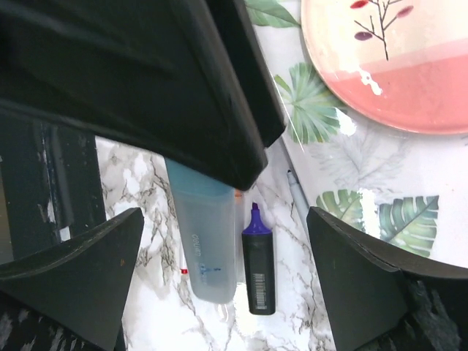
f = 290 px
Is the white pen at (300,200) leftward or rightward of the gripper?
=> right
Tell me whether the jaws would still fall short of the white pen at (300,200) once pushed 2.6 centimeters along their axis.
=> Yes
